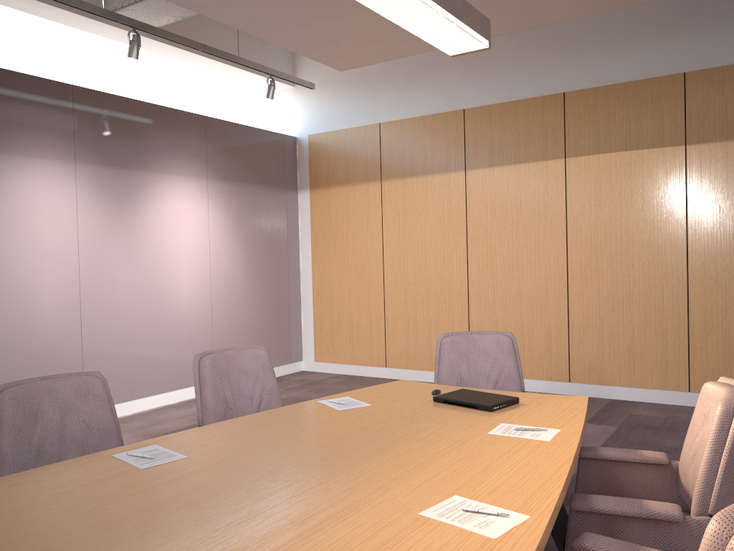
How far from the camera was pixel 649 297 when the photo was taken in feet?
19.6

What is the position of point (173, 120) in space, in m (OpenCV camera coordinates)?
(-2.00, -1.61, 6.58)

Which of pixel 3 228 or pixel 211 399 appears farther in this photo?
pixel 3 228

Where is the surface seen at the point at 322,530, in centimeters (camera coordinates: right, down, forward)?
(-11, 62, 156)

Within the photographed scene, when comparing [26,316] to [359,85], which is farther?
[359,85]

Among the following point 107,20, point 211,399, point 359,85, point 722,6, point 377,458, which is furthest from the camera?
point 359,85

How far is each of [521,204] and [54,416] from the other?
5.12m

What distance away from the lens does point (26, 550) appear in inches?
58.7

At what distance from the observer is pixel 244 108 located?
26.0 ft

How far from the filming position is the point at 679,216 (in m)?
5.82

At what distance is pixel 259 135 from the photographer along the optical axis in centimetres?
766

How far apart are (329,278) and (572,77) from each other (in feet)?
11.9

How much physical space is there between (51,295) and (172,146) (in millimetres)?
1993

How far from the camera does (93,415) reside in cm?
273

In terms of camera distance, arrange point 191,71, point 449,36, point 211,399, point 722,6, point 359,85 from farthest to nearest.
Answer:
point 359,85 → point 191,71 → point 722,6 → point 211,399 → point 449,36

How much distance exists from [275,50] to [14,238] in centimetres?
410

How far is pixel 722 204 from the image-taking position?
563 cm

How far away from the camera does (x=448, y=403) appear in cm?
289

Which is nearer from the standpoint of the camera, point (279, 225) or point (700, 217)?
point (700, 217)

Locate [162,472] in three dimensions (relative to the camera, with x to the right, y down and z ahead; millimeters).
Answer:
(-653, 628, 2030)

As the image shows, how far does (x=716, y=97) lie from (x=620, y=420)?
297cm

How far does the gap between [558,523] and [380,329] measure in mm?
4875

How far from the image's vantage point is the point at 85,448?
2681mm
